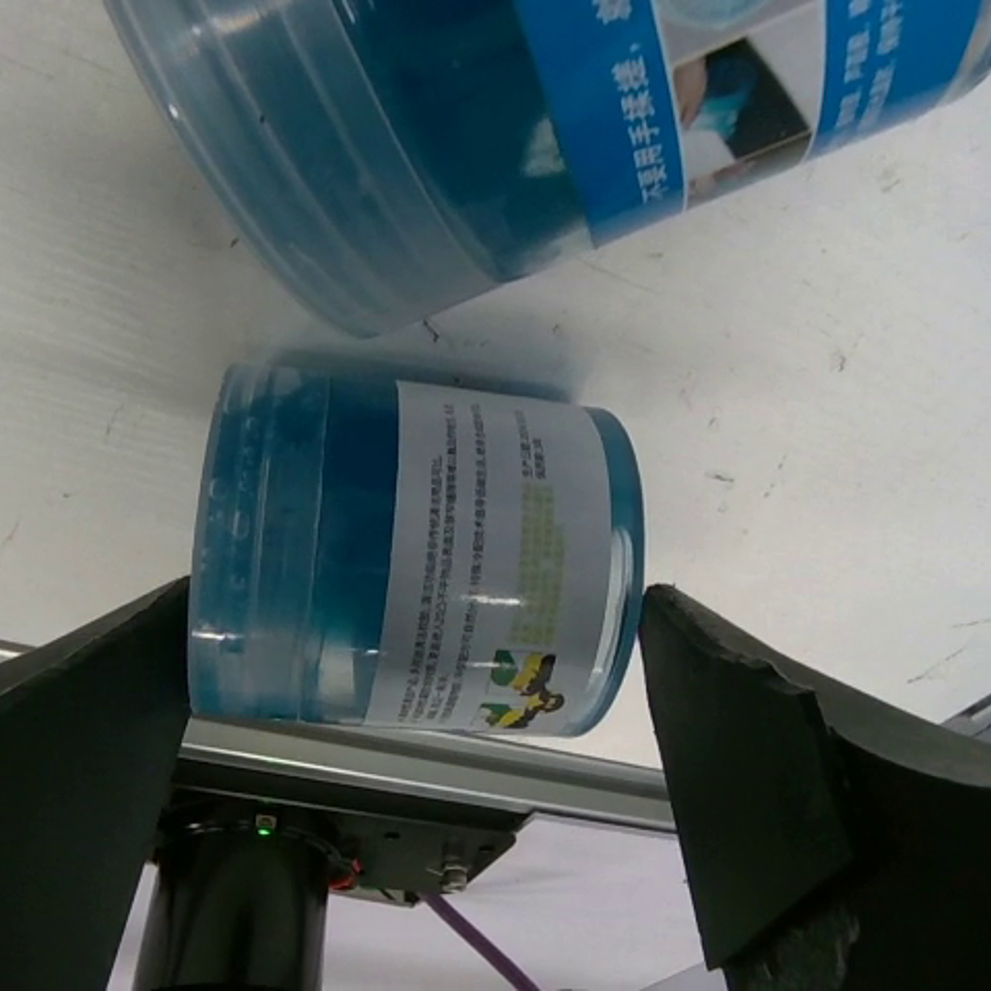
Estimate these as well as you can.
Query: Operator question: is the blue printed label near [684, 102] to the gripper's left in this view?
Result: No
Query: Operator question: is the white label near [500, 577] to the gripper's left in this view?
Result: No
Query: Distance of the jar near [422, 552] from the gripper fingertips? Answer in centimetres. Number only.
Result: 2.7
